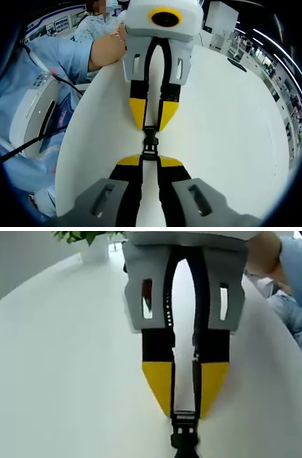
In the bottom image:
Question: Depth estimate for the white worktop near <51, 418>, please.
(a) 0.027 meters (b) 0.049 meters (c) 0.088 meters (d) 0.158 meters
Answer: d

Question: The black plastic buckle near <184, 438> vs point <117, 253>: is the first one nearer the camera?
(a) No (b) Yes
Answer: b

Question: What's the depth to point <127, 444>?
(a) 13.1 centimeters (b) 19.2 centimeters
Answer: a

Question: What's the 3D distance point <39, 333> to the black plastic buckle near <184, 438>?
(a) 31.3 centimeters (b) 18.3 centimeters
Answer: a

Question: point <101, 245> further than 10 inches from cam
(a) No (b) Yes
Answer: b

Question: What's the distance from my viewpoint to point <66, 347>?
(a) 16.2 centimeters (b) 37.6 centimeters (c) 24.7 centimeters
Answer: c

